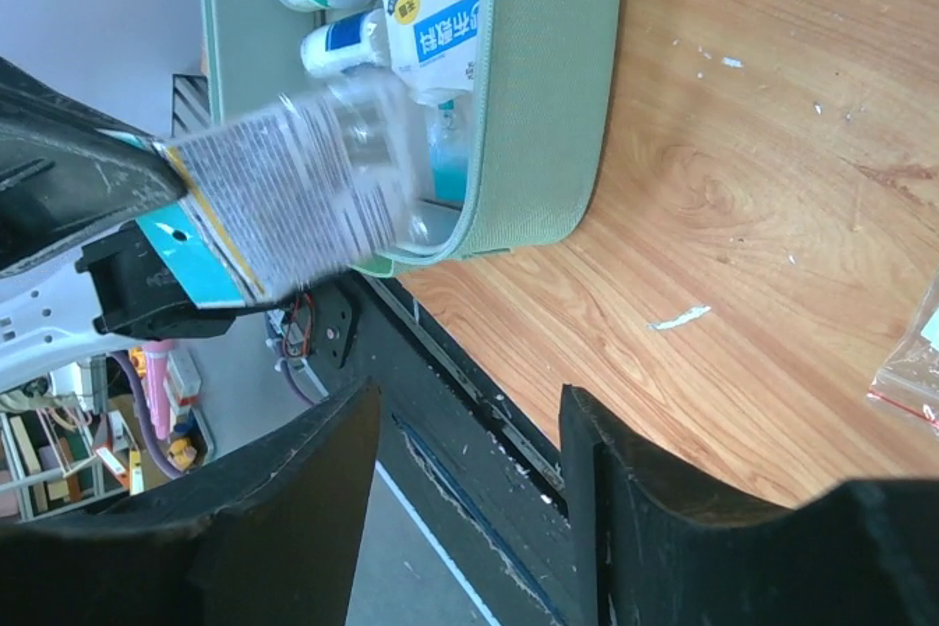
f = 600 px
Query: What advance is still needed to bring the fingertips level with the white bottle located at (342, 46)? Reply in plain English.
Result: Roughly 266 mm.
Query: Tell me if the tool tip is pointed at the white bottle located at (342, 46) with no more than 48 mm of miss.
Result: No.
